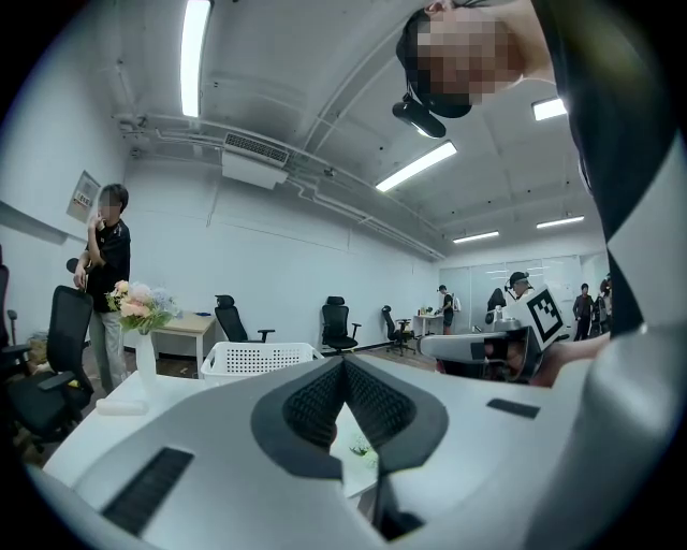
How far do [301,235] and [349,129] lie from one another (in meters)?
1.99

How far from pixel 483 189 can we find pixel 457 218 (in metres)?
1.27

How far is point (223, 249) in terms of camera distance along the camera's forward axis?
218.1cm

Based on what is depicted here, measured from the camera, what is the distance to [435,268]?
5.56m

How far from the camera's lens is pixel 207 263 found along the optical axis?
6.675 feet

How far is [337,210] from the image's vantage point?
2.88 metres

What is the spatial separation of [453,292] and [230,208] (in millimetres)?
6321

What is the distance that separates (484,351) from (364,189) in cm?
370.6

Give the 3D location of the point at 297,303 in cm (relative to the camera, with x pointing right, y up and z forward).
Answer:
(-79.1, -50.3, 281.1)

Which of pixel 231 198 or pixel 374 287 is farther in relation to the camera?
pixel 374 287

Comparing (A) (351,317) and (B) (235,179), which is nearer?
(B) (235,179)

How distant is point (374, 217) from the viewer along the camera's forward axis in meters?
3.10

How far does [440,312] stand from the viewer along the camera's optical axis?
14.715 feet

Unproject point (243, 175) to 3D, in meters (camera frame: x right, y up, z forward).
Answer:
(-1.540, 1.553, 2.059)

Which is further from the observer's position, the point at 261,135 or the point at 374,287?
the point at 374,287

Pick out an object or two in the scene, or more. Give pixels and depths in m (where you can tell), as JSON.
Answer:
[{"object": "white table", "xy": [102, 414]}, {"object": "white perforated basket", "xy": [258, 357], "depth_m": 0.555}, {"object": "person", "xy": [107, 280]}]

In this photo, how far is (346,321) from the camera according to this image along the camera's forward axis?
3043 mm

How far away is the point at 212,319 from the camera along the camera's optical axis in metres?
1.68
